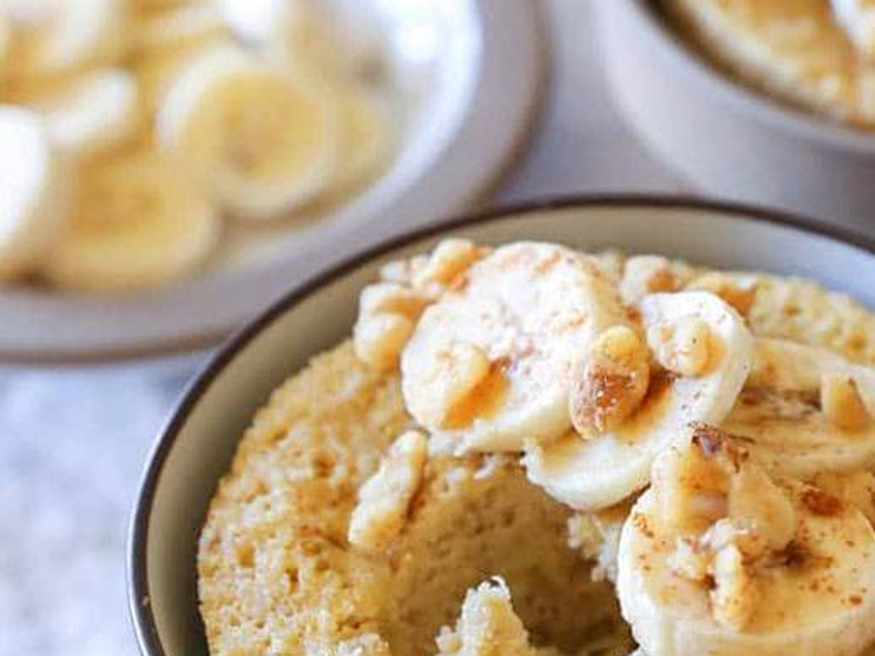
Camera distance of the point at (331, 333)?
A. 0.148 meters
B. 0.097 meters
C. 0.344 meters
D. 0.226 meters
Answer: C.
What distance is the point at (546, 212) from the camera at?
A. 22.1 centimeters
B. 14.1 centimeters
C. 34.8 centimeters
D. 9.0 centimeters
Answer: C.
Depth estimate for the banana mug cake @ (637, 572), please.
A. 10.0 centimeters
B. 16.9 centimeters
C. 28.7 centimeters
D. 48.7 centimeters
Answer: C.
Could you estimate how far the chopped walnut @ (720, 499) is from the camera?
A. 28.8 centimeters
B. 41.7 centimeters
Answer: A.
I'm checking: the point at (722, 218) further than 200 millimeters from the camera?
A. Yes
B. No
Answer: A.
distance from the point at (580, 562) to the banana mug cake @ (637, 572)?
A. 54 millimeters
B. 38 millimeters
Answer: B.
